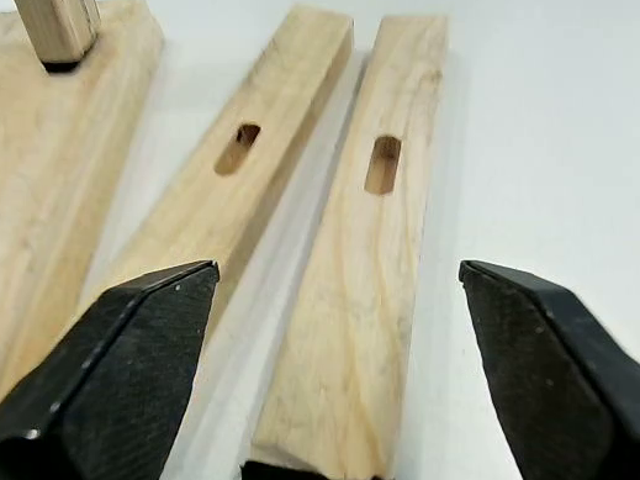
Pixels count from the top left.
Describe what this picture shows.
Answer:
Pale wooden pieces, two of them with a rounded slot cut into them, lie on a white surface with dark gripper fingers in the foreground.
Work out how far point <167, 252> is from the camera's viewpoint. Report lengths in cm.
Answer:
13.4 cm.
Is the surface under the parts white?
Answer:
Yes, the surface is white.
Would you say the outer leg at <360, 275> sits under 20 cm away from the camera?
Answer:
Yes.
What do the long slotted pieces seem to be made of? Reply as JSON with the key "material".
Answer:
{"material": "wood"}
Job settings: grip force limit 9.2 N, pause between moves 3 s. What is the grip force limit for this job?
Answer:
The grip force limit is 9.2 N.
